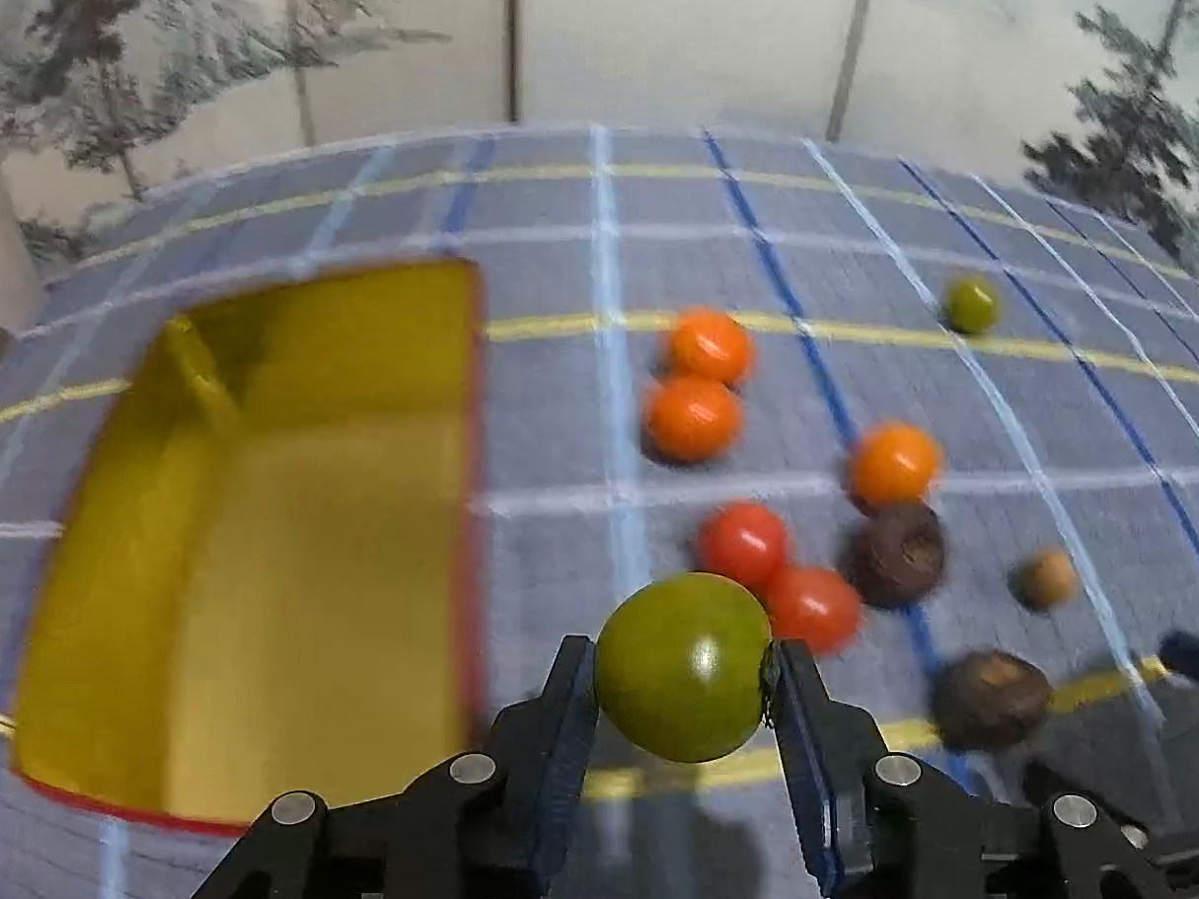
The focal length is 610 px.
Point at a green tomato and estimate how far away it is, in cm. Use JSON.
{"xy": [685, 667], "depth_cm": 10.4}
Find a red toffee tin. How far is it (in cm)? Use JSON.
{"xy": [236, 519], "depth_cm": 20.8}
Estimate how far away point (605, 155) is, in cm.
45.9
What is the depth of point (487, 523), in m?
0.223
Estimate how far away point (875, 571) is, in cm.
20.3
